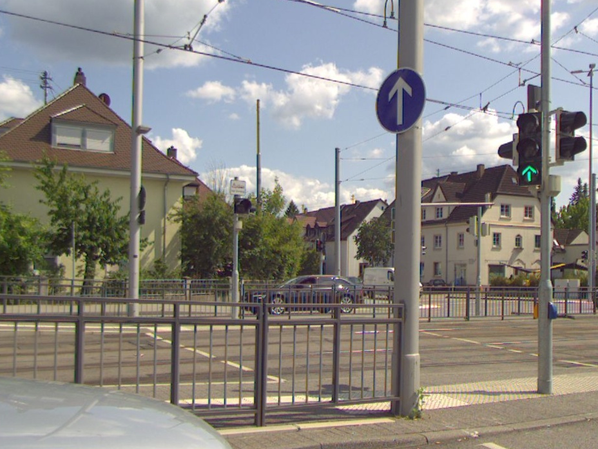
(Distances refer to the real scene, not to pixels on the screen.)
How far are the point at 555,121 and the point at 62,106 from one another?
95.6 feet

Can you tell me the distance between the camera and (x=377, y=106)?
630 cm

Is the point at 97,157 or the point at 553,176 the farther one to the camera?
the point at 97,157

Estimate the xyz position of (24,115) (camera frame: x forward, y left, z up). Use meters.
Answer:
(31.79, 13.28, 5.06)

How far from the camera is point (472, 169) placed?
72.8m

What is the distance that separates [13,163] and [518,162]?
27.9 m

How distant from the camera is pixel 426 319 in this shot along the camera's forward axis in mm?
16879

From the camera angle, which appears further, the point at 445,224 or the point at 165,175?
the point at 445,224

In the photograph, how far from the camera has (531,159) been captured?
711cm

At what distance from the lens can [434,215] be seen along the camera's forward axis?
7110 cm

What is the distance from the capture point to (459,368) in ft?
27.8

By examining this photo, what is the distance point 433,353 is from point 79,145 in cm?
2577

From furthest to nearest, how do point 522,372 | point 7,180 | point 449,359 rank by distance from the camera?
point 7,180 → point 449,359 → point 522,372

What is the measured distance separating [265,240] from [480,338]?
24196 millimetres

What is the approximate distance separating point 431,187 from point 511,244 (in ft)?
36.5

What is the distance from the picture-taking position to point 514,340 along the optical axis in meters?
12.3

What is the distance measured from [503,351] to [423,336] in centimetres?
233

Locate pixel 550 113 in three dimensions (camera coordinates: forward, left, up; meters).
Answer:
(7.08, -2.83, 1.19)

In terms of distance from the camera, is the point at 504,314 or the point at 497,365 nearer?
the point at 497,365

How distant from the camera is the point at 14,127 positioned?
1224 inches

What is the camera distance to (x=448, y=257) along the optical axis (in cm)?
6844

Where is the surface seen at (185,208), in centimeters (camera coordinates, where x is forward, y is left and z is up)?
(3175, 556, 76)

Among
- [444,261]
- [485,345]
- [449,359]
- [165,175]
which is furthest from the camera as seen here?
[444,261]
